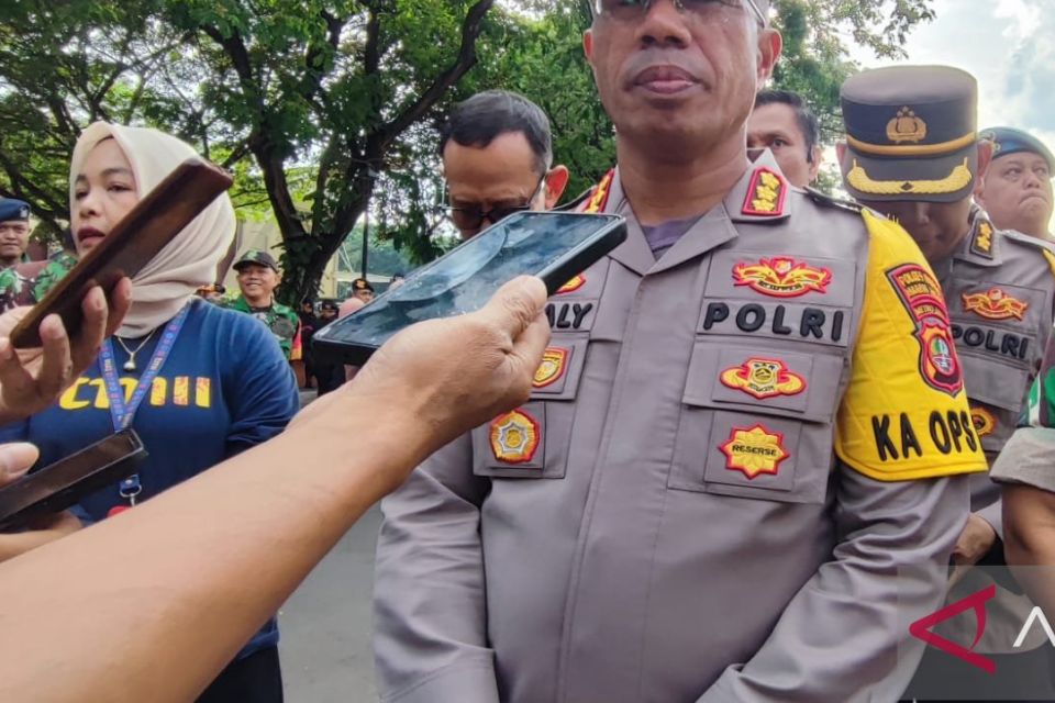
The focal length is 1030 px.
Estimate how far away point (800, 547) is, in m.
0.893
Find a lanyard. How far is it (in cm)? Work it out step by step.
Position in the image: (139, 392)
Edges: (120, 492), (184, 305)
Apparent size = sqrt((184 - 120)^2 + (492 - 305)^2) = 198 px
Physical size ≈ 23.1 cm
Depth = focal length * physical size / apparent size = 1030 * 23.1 / 198 = 120.2 cm
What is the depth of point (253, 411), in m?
1.283
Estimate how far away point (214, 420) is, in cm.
123.7
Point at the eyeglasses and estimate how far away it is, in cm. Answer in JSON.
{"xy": [681, 0], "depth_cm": 104.3}
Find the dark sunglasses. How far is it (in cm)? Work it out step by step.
Position in the image: (490, 213)
Edges: (450, 220), (540, 193)
Apparent size = sqrt((540 - 450)^2 + (220 - 193)^2) = 94 px
Physical size ≈ 14.0 cm
Depth = focal length * physical size / apparent size = 1030 * 14.0 / 94 = 153.4 cm
